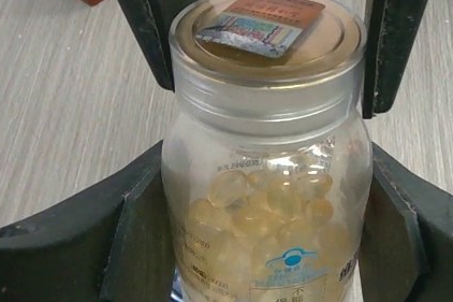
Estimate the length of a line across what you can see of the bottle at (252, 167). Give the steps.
Real size ≈ 4.6 cm
Edge pixels: (161, 167), (370, 167)
Size in the image = 370 - 161 = 209 px
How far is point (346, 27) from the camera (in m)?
0.09
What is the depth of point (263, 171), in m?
0.09
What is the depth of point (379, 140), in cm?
39.4
